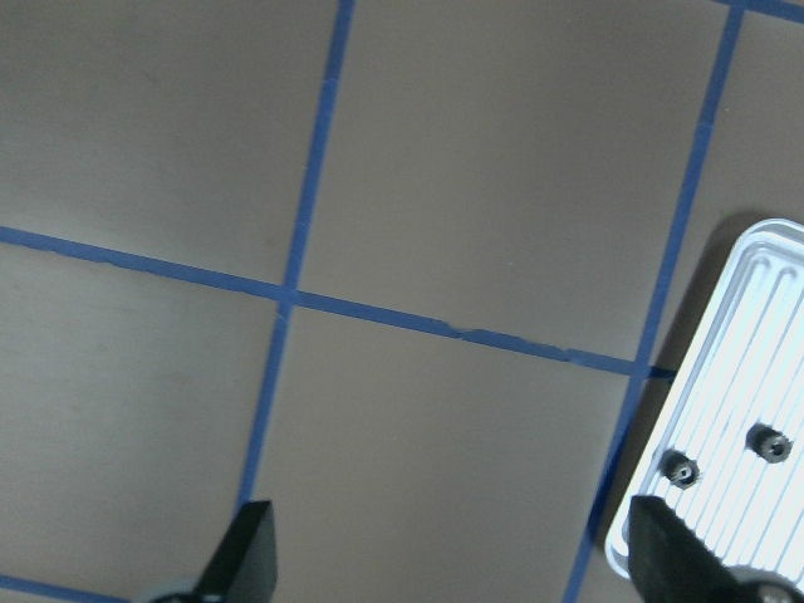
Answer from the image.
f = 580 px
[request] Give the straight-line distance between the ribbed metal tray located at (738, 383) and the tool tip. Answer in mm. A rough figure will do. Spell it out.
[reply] Three hundred fourteen millimetres
